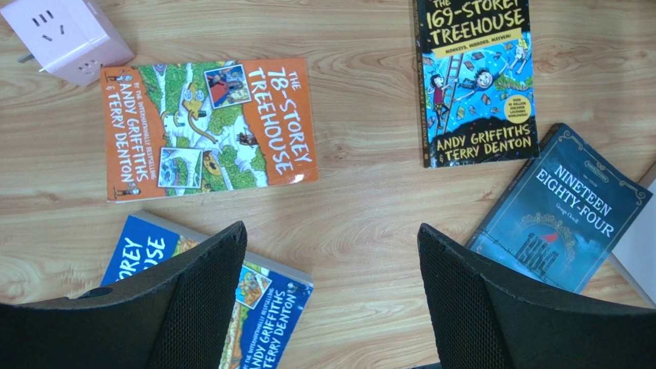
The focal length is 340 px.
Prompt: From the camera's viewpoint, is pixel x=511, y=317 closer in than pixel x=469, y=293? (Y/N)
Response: Y

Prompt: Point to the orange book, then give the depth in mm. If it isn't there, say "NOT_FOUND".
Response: x=208, y=126, 332 mm

